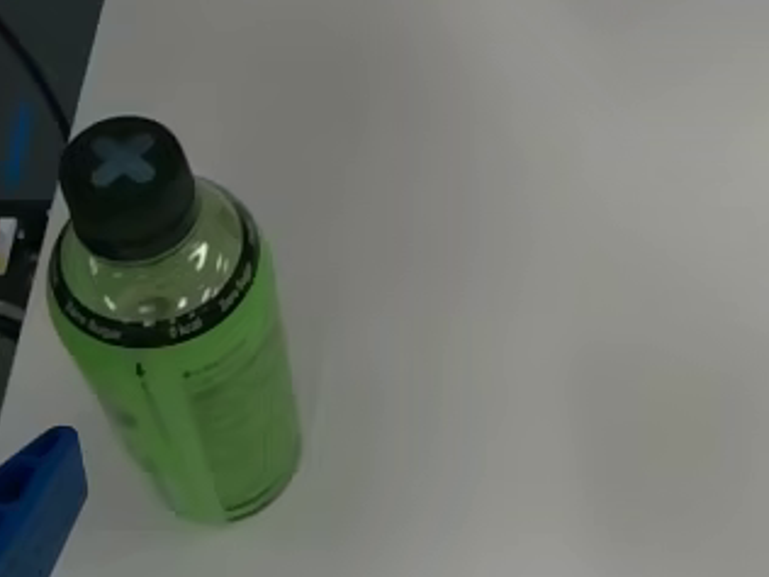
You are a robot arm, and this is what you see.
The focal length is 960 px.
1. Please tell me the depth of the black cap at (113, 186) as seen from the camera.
8.8 in
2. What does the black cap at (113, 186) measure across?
1.1 in
